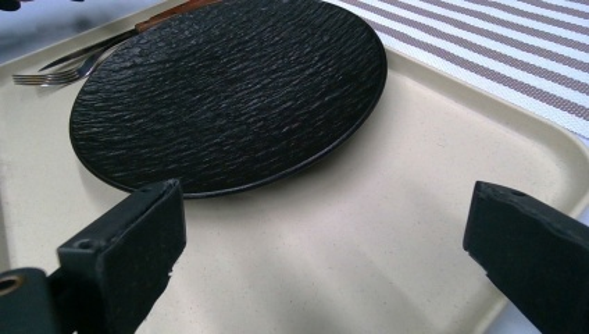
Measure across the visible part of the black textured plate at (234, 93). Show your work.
Physical size ~ 20.2 cm
Edge pixels: (75, 148), (382, 46)
Size in pixels = sqrt((382 - 75)**2 + (148 - 46)**2) = 324 px
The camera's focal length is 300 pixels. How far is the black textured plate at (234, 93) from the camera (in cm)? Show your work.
Distance = focal length * physical size / size in pixels = 300 * 20.2 / 324 = 18.7 cm
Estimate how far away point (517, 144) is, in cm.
16.4
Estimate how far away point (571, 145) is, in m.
0.149
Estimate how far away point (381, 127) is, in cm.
18.4
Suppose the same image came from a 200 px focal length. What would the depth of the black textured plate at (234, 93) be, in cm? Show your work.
Distance = focal length * physical size / size in pixels = 200 * 20.2 / 324 = 12.5 cm
